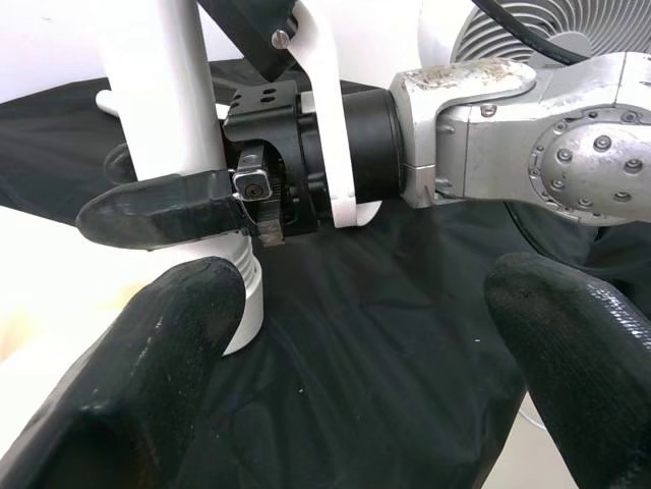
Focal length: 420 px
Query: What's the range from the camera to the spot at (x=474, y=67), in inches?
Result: ~5.7 in
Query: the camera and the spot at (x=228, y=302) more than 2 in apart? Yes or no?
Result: yes
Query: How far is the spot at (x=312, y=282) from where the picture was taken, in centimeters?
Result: ~23.4 cm
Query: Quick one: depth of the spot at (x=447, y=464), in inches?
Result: ~6.2 in
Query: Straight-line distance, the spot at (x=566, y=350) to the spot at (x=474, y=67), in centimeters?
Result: ~11.0 cm
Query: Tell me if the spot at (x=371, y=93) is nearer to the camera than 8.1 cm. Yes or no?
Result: no
